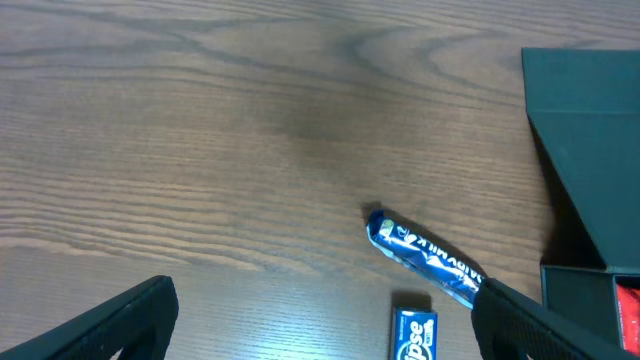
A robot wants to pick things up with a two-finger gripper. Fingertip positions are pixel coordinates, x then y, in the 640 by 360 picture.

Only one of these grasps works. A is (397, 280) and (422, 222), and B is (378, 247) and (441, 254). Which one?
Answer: A

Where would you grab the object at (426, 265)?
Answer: [[403, 279], [432, 233]]

